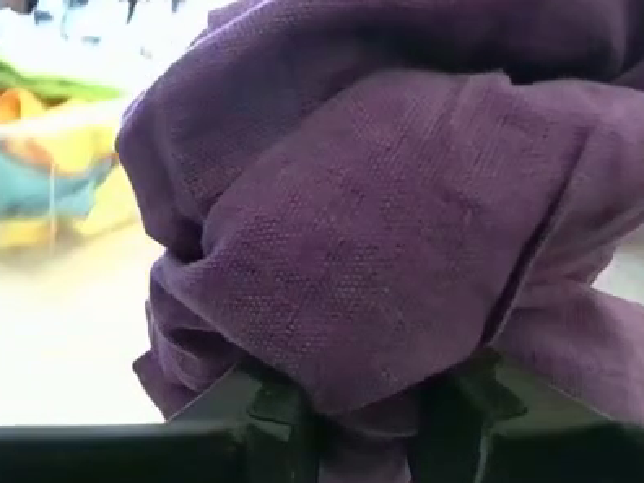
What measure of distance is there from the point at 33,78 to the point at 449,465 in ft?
1.785

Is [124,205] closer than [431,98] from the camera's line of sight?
No

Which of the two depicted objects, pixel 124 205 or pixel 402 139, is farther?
pixel 124 205

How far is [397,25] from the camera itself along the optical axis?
0.082 metres

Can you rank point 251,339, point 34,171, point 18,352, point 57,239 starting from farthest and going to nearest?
1. point 57,239
2. point 34,171
3. point 18,352
4. point 251,339

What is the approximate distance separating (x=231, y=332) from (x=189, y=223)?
2.4 centimetres

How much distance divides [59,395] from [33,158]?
0.217m

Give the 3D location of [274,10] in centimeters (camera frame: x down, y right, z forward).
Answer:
(-3.6, -0.7, 8.1)

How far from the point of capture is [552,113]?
0.262ft

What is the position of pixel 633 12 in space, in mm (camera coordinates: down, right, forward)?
(-38, 51, 87)

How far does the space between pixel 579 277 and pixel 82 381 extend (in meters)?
0.393

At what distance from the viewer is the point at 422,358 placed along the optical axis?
80mm

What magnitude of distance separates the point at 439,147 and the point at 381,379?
0.036 m

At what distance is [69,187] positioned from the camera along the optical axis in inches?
20.14

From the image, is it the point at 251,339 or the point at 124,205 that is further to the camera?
the point at 124,205

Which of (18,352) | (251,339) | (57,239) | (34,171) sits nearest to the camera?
(251,339)

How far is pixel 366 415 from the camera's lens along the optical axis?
0.085 metres

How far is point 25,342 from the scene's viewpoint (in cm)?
42.5

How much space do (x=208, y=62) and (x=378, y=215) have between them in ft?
0.118

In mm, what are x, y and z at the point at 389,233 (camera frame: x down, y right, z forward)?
(-1, 10, 79)

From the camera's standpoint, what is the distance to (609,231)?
8.7cm

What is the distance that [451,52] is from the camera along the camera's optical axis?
0.283 feet

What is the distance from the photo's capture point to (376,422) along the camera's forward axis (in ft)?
0.279
